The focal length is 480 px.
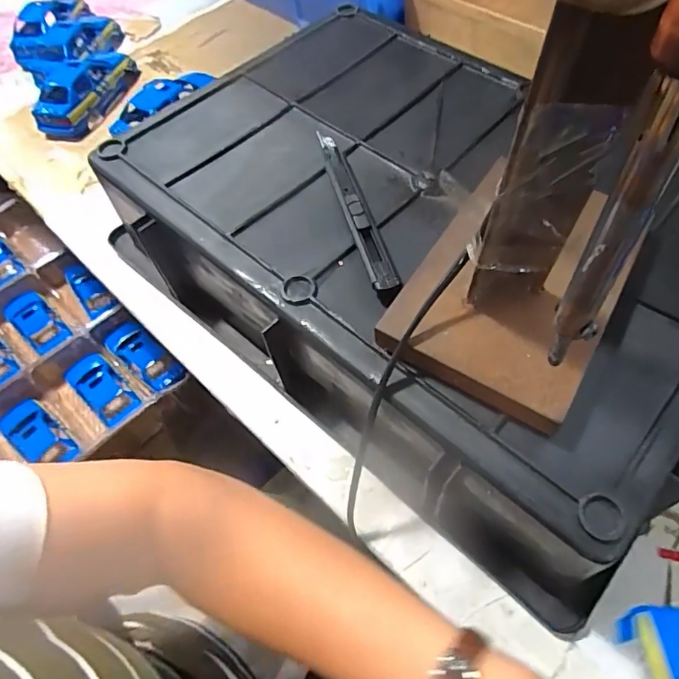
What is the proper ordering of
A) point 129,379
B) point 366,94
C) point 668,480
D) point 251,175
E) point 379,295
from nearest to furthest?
1. point 668,480
2. point 379,295
3. point 251,175
4. point 366,94
5. point 129,379

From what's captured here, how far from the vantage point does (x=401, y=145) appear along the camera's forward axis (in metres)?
0.347

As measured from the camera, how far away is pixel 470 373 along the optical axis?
226 millimetres

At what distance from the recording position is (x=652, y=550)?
0.265 m

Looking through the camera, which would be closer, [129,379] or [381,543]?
[381,543]

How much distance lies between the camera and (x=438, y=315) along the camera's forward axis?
24.3 centimetres

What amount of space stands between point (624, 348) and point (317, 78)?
0.311 meters

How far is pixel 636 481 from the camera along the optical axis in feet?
0.666

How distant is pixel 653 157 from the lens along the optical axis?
0.363ft

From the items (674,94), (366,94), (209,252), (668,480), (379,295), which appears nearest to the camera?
(674,94)

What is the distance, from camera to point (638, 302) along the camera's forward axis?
9.99 inches

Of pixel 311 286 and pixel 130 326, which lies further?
pixel 130 326

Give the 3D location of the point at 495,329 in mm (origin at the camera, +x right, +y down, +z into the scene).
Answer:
(80, -5, 237)

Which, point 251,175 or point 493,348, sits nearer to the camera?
point 493,348

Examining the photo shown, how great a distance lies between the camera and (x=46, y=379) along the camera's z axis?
645 mm

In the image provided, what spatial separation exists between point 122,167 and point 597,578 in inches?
15.82

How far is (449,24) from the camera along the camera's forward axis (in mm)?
514

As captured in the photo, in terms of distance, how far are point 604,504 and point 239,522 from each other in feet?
0.597

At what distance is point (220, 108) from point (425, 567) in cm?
35.2

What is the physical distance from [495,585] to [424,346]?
15.1cm

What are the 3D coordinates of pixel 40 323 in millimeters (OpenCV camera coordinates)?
(-393, -20, 685)

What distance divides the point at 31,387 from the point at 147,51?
43.3 centimetres

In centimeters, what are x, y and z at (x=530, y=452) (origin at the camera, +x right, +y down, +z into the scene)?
(9.1, 5.4, 21.9)
